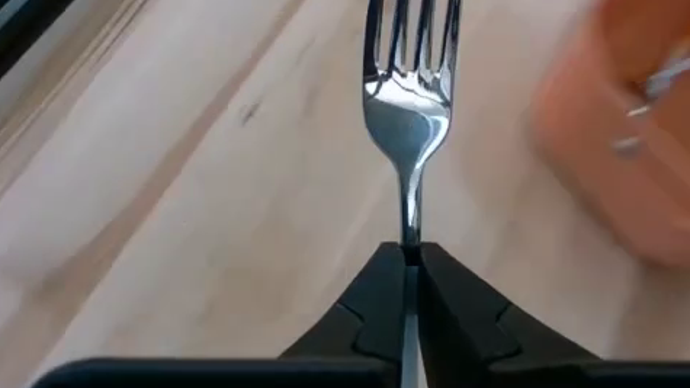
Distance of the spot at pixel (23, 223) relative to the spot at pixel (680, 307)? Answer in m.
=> 0.316 meters
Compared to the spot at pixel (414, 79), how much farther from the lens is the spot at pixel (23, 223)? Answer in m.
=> 0.108 meters
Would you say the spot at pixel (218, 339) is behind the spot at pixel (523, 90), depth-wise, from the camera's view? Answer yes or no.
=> no
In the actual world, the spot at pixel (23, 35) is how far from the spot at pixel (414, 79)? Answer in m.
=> 0.216 meters
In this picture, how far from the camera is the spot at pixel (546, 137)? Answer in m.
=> 0.236 meters
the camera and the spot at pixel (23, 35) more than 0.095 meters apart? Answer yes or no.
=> yes
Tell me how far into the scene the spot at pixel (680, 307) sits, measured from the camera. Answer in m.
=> 0.231 meters
